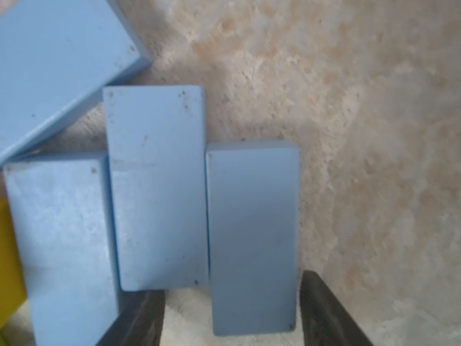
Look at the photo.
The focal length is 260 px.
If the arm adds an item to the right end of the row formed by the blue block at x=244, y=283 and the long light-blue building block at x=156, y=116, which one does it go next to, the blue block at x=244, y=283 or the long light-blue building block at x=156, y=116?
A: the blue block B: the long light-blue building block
A
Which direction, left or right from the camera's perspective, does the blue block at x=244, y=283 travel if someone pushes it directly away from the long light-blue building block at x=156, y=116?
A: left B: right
B
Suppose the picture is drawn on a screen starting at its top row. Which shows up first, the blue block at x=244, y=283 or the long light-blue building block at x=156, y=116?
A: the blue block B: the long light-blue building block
B
